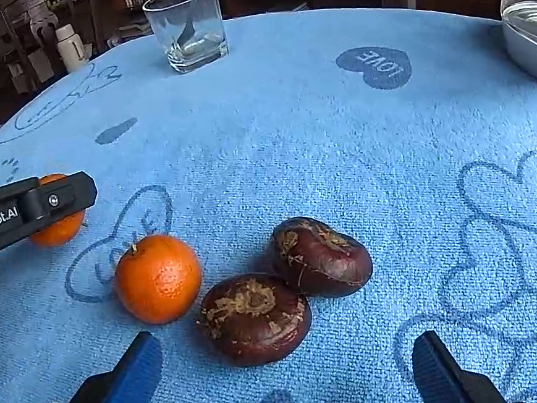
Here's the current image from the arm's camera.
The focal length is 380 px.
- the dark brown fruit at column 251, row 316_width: 3.9 cm
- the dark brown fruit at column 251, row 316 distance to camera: 13.5 cm
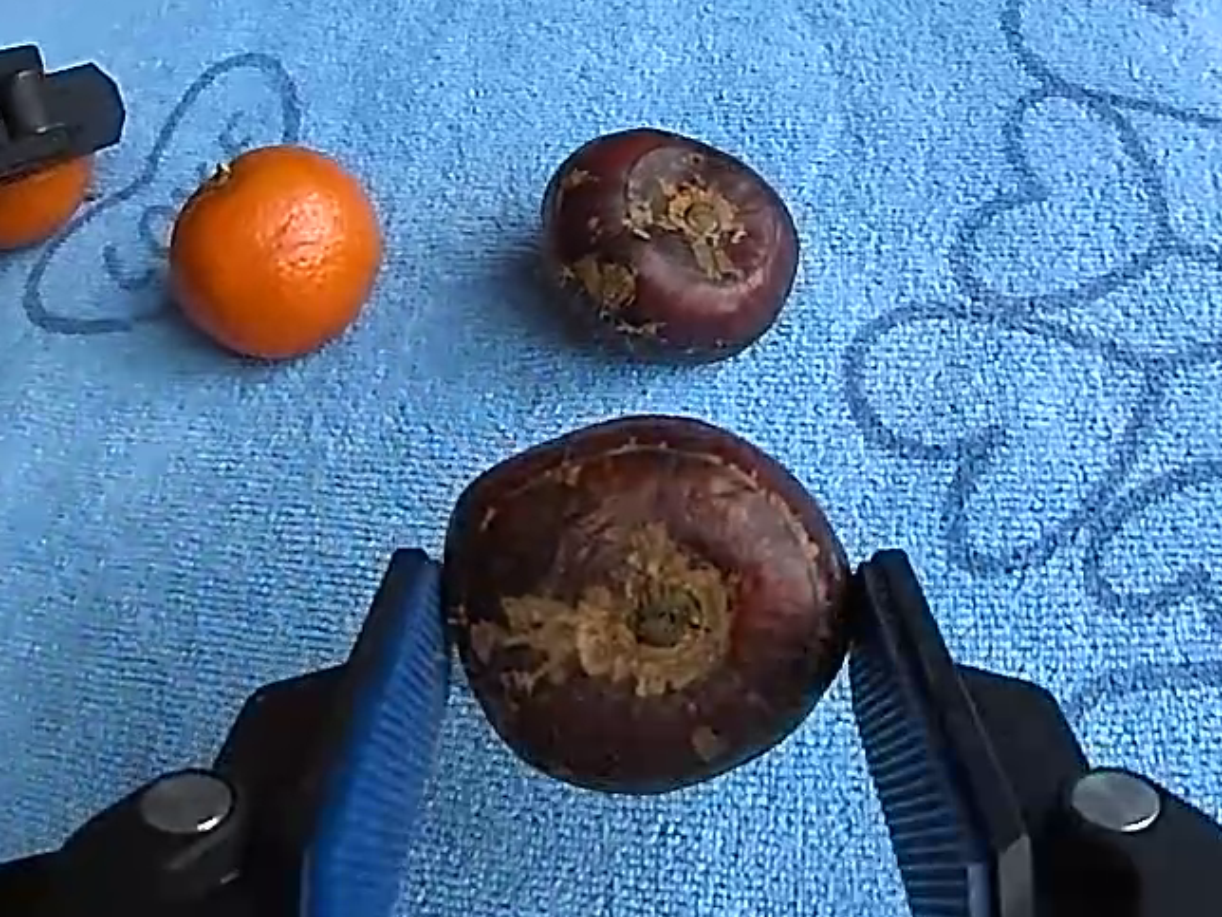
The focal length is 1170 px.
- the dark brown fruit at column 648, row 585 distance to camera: 11.2 cm
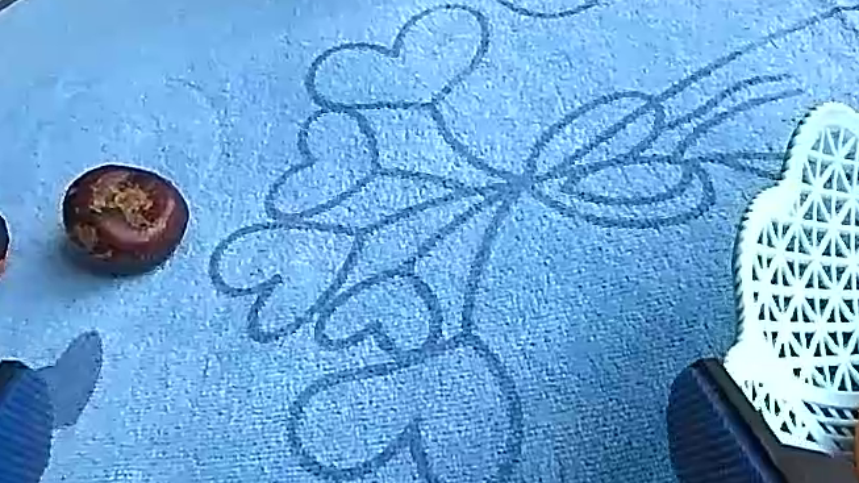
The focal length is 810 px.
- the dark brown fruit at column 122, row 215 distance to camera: 26.3 cm
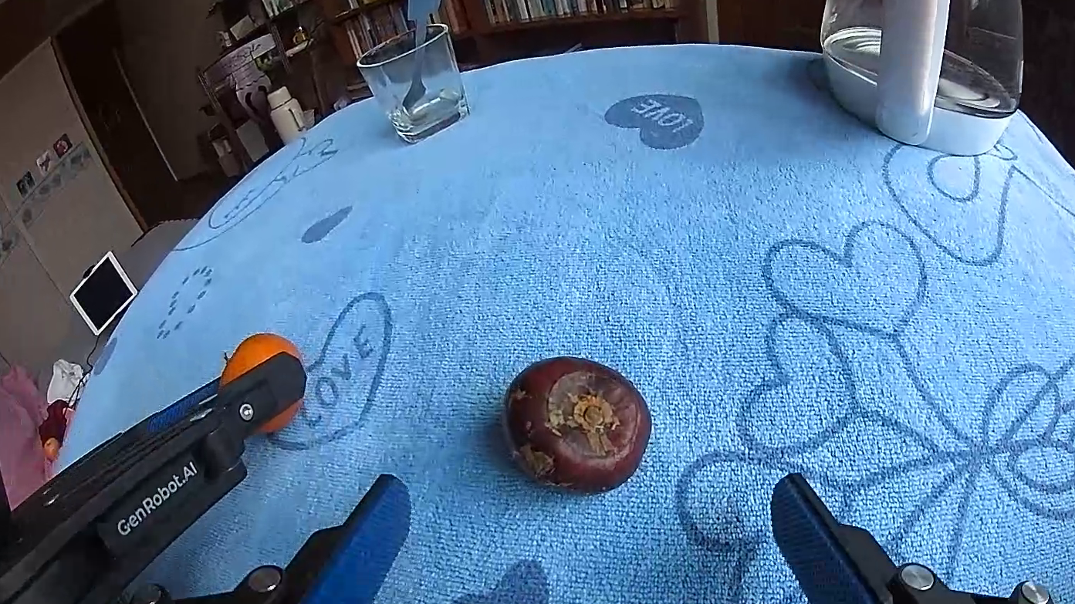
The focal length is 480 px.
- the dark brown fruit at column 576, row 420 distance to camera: 12.8 cm
